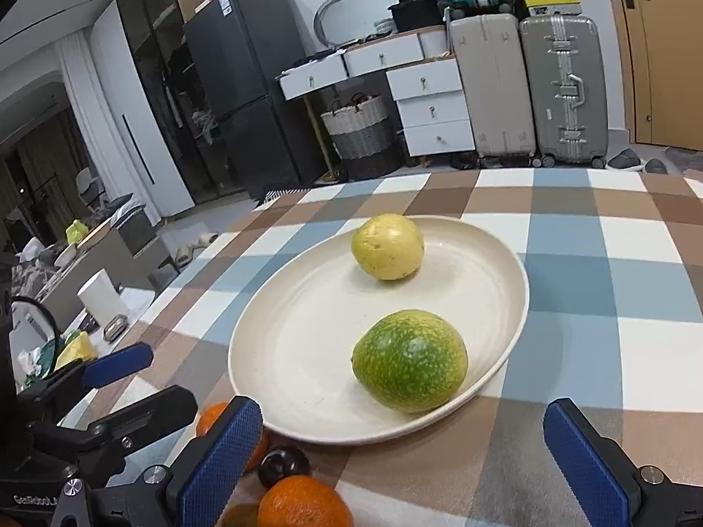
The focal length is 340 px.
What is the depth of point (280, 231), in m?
0.430
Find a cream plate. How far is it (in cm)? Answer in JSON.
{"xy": [298, 330], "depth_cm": 25.5}
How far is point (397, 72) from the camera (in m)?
1.394
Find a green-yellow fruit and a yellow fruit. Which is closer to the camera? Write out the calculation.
Green-yellow fruit: at (410, 361), depth ~ 15.0 cm
Yellow fruit: at (388, 245), depth ~ 24.6 cm
Depths: 15.0 < 24.6
Closer: green-yellow fruit
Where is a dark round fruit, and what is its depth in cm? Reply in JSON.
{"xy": [282, 462], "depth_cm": 15.2}
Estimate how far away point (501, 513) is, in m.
0.129
